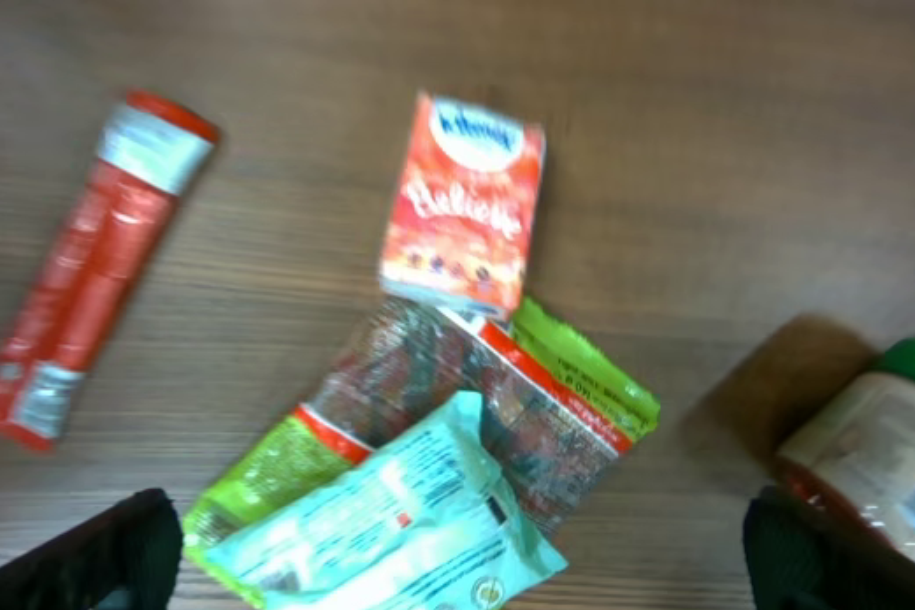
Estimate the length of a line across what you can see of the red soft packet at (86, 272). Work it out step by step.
True size ≈ 15.2 cm
Endpoints: (1, 432), (177, 103)
Size in pixels = √((177 - 1)² + (432 - 103)²) = 373 px
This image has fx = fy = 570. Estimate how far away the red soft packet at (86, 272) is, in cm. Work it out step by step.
Depth = focal length × true size / size in pixels = 570 × 15.2 / 373 = 23.2 cm
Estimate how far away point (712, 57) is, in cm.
25.3
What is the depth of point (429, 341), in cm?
23.0
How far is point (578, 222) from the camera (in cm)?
25.6
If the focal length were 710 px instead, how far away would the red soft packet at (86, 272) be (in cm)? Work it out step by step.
Depth = focal length × true size / size in pixels = 710 × 15.2 / 373 = 28.9 cm
